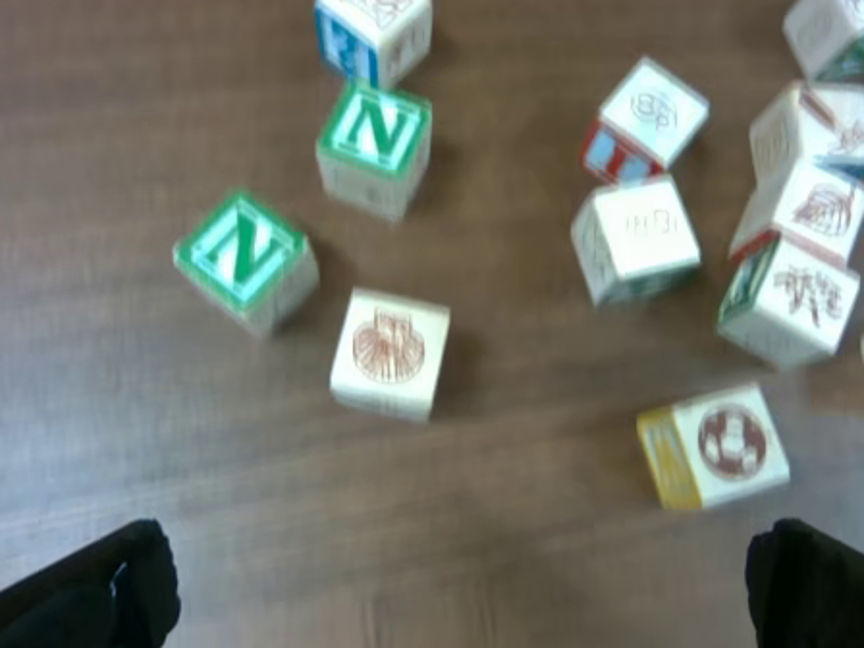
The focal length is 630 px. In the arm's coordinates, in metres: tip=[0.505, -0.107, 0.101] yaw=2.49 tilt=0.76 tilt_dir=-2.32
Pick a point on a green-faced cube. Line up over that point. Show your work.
Green-faced cube: at (245, 257)
Spot straight below the gripper: (435, 538)
Offset right in the image ~ -0.059 m
Offset up in the image ~ 0.079 m
Image right, in the arm's axes = (cos(yaw), sin(yaw)) = (cos(2.49), sin(2.49)) = (-0.795, 0.606)
Image up, in the arm's axes = (-sin(yaw), cos(yaw)) = (-0.606, -0.795)
Move = offset right * image right + offset up * image up = -0.059 * (-0.795, 0.606) + 0.079 * (-0.606, -0.795) = (-0.001, -0.099) m
New position = tip + move = (0.505, -0.107) + (-0.001, -0.099) = (0.504, -0.206) m
Distance to move = sqrt((-0.001)**2 + (-0.099)**2) = 0.099 m
Lined up already (within 0.02 m)? 0.099 >= 0.02, so no
